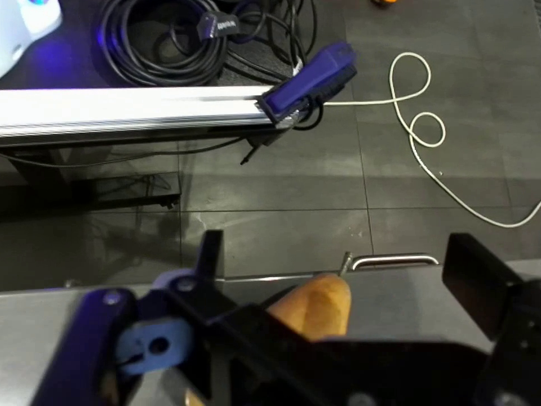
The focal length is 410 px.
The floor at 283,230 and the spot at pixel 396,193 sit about 0.436 m from each other.
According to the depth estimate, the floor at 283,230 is 1.291 m from the camera.
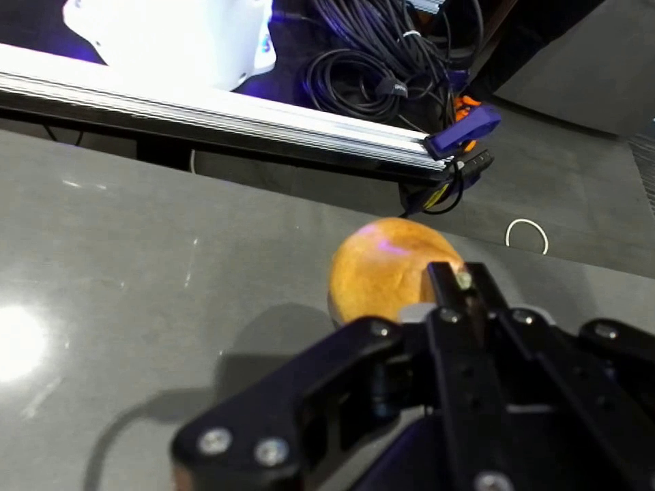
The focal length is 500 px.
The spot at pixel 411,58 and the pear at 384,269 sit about 0.420 m from each other.
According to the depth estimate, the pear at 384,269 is 0.184 m from the camera.
